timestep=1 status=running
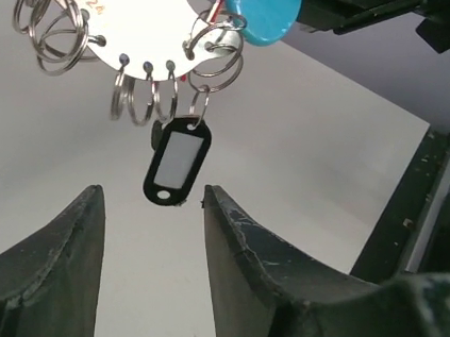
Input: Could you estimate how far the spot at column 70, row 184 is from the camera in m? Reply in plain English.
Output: Looking through the camera, the spot at column 70, row 184 is about 0.392 m away.
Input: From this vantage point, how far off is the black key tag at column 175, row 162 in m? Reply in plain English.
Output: The black key tag at column 175, row 162 appears at a camera distance of 0.194 m.
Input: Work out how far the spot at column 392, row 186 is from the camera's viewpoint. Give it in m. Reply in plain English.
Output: The estimated depth of the spot at column 392, row 186 from the camera is 0.554 m.
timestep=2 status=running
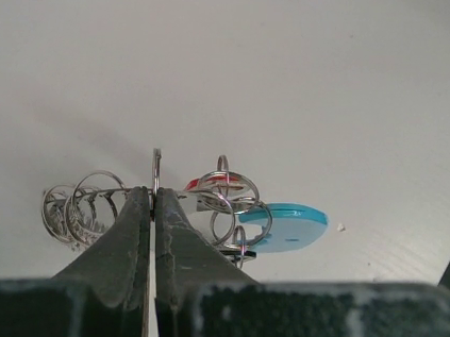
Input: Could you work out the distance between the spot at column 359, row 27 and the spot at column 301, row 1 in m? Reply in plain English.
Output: The spot at column 359, row 27 and the spot at column 301, row 1 are 0.050 m apart.
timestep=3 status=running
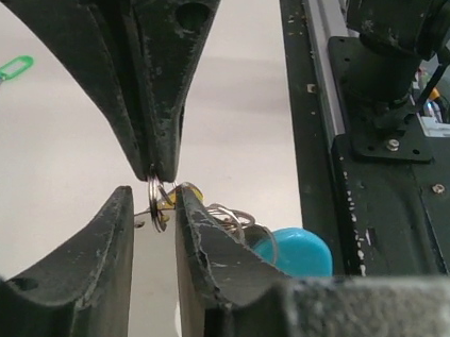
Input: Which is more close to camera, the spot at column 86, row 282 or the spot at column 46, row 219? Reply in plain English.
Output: In the depth comparison of the spot at column 86, row 282 and the spot at column 46, row 219, the closer one is the spot at column 86, row 282.
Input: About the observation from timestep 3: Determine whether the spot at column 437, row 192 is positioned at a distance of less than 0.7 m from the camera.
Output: Yes.
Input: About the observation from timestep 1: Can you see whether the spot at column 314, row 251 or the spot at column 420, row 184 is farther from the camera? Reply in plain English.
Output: For the spot at column 314, row 251 versus the spot at column 420, row 184, the deeper object is the spot at column 420, row 184.
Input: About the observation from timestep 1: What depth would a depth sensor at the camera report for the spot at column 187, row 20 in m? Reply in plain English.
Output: The estimated depth of the spot at column 187, row 20 from the camera is 0.158 m.
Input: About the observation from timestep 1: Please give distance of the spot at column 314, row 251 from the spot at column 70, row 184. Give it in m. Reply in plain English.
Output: Measured point to point, the spot at column 314, row 251 and the spot at column 70, row 184 are 0.228 m apart.
